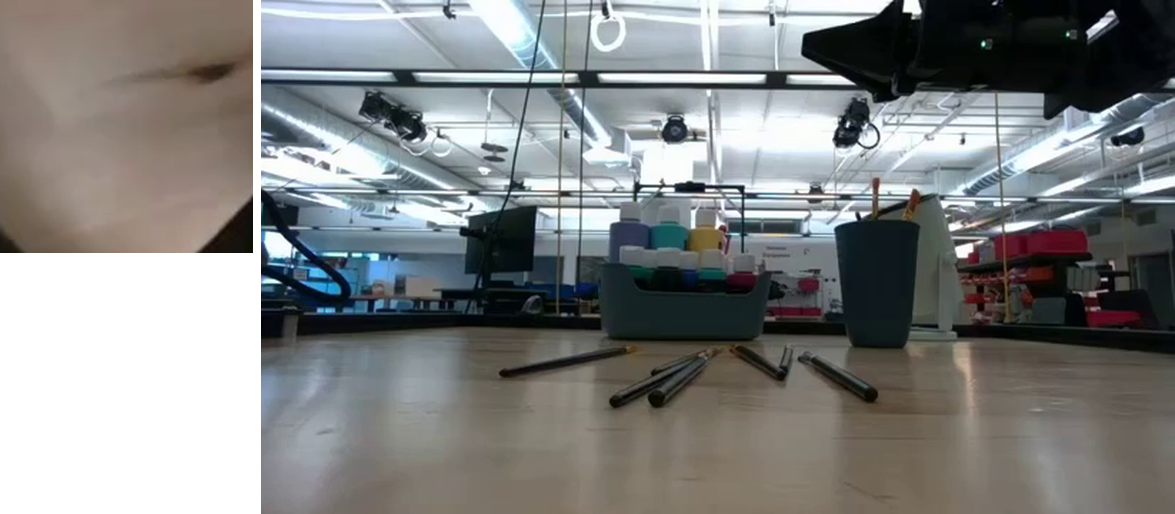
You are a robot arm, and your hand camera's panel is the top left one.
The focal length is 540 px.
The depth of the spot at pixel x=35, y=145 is 9.6 centimeters.
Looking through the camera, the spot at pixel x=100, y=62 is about 8.5 centimeters away.
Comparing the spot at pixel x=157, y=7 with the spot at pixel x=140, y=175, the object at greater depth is the spot at pixel x=140, y=175.
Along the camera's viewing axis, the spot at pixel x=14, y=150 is 9.7 centimeters out.
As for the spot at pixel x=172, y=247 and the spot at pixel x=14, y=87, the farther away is the spot at pixel x=172, y=247.
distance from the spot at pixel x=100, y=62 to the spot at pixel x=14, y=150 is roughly 2.3 centimeters
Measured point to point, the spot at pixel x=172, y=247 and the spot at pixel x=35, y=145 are 3.7 centimeters apart.
